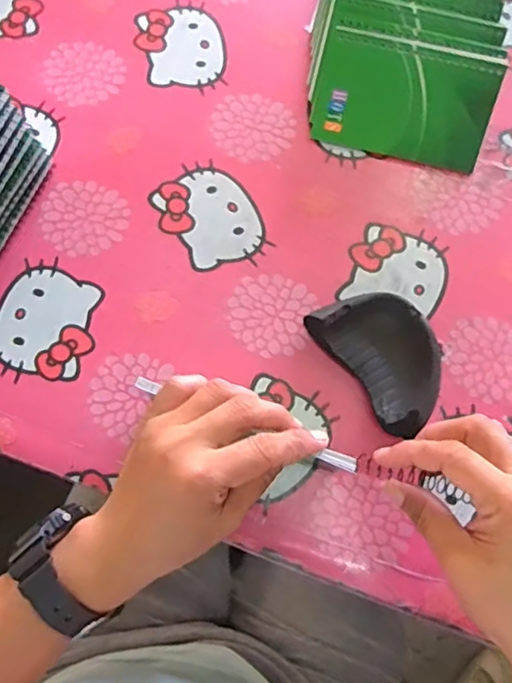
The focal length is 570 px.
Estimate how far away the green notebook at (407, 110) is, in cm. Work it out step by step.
Edges: (313, 78), (490, 117)
Actual size ≈ 14.0 cm
Size in the image = √((490 - 313)² + (117 - 78)²) = 181 px
Distance = focal length × actual size / size in the image = 570 × 14.0 / 181 = 44.1 cm
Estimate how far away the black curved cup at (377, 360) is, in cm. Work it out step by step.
Edges: (314, 310), (413, 438)
Actual size ≈ 11.3 cm
Size in the image = √((413 - 314)² + (438 - 310)²) = 162 px
Distance = focal length × actual size / size in the image = 570 × 11.3 / 162 = 39.8 cm
